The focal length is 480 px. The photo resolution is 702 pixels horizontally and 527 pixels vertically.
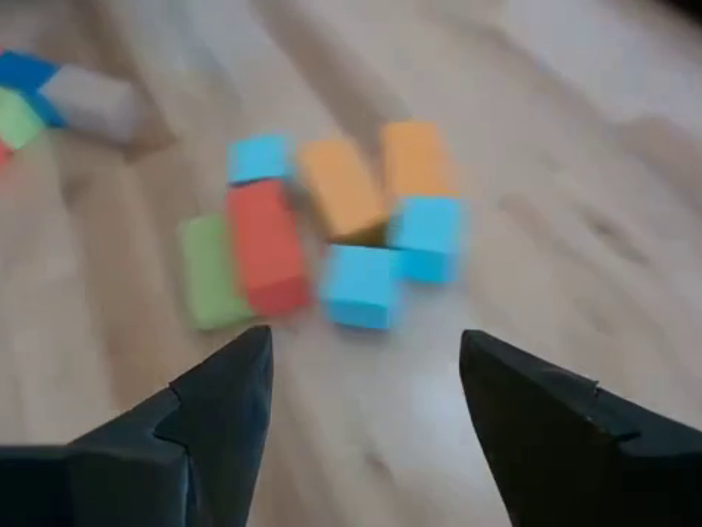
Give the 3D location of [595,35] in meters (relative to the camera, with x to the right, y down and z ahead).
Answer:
(0.155, -0.144, 0.308)

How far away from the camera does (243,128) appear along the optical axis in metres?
0.305

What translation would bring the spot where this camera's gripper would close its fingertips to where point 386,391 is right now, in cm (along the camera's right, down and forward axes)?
(1.1, 3.8, 10.4)

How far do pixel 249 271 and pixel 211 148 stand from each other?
0.121m

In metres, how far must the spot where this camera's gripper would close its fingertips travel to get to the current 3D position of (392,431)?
0.109

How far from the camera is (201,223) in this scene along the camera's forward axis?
0.835 feet

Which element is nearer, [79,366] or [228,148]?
[79,366]

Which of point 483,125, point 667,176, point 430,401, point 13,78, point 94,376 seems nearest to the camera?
point 430,401

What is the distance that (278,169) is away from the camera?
0.243 m

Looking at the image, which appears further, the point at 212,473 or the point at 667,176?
the point at 667,176

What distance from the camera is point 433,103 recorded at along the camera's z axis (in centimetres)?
29.6

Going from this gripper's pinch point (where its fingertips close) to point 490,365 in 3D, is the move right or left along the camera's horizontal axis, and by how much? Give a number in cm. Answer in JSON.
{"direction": "right", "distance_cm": 2.1}

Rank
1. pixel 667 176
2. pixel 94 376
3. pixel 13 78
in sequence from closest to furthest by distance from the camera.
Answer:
1. pixel 94 376
2. pixel 667 176
3. pixel 13 78

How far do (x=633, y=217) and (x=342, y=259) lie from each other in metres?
0.148

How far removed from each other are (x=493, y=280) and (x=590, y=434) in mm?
175

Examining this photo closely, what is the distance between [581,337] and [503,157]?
10.8 cm

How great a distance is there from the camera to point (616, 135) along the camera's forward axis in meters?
0.268

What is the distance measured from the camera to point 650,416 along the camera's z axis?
6.8 centimetres

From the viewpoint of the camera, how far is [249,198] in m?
0.236

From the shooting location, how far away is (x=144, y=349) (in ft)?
0.774

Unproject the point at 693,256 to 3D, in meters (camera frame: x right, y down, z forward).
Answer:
(0.160, -0.003, 0.229)

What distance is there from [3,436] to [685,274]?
33.3cm

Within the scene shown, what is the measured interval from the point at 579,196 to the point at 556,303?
0.209ft

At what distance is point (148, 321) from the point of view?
243 millimetres

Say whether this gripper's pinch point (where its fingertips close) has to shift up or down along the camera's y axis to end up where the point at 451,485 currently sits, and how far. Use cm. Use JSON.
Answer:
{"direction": "down", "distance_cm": 7.0}

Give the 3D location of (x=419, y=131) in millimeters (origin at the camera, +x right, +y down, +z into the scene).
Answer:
(37, -73, 266)

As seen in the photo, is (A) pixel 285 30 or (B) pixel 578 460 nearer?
(B) pixel 578 460
